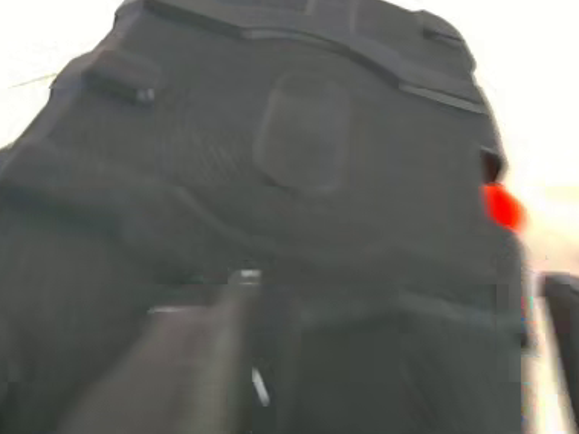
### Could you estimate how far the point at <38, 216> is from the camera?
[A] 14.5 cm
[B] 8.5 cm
A

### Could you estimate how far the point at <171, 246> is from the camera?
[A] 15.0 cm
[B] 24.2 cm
A

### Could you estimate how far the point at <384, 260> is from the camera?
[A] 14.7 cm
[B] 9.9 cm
A

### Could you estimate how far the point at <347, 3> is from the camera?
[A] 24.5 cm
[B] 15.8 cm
A

